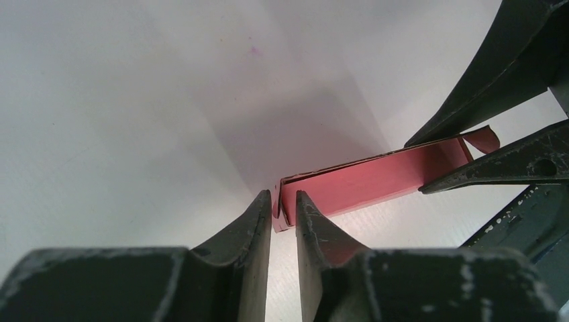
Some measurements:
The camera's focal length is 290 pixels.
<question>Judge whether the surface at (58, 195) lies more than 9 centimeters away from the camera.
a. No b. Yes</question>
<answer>b</answer>
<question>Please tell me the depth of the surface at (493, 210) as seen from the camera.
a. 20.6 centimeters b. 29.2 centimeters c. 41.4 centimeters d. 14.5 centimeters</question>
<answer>b</answer>
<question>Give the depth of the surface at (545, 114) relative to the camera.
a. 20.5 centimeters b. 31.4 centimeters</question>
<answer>b</answer>
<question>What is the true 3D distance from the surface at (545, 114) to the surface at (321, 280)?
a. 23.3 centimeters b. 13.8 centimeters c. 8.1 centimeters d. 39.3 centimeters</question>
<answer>d</answer>
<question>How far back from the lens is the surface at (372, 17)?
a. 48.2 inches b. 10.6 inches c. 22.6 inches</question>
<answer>b</answer>
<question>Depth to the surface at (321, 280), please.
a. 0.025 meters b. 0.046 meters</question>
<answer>b</answer>
